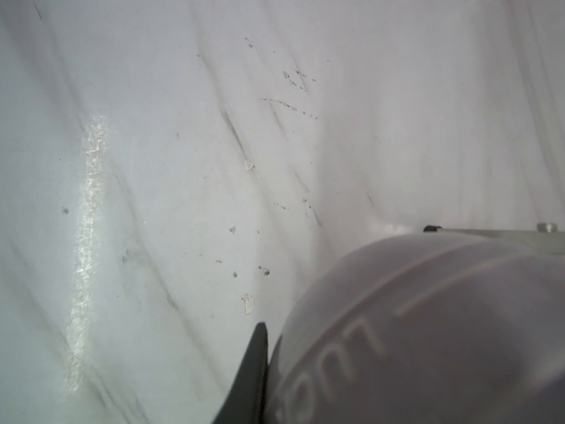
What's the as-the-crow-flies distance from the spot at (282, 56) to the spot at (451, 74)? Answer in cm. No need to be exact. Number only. 18
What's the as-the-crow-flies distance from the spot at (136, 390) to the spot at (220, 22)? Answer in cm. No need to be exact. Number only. 24
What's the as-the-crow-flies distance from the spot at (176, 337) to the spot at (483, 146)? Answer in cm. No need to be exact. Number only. 33
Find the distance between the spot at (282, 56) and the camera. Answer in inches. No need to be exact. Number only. 7
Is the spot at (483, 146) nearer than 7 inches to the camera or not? No
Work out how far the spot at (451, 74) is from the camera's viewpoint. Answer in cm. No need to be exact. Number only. 24
